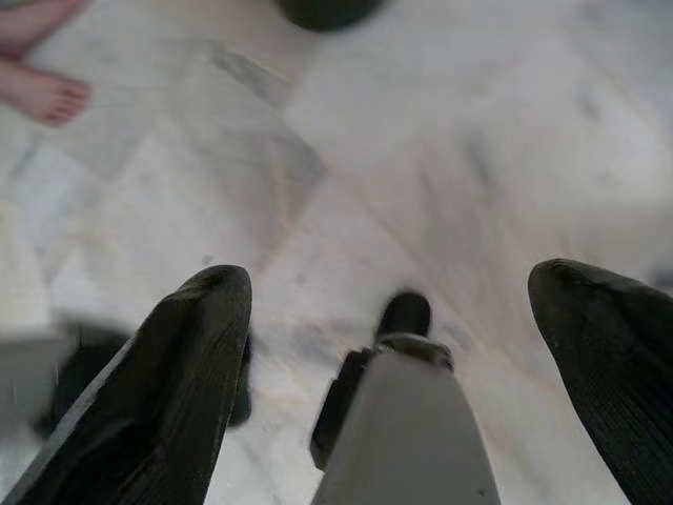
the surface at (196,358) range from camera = 2.6 in
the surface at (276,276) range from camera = 27.4 in
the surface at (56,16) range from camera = 33.7 in
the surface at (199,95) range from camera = 31.5 in
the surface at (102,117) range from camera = 32.8 in
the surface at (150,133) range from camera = 32.0 in
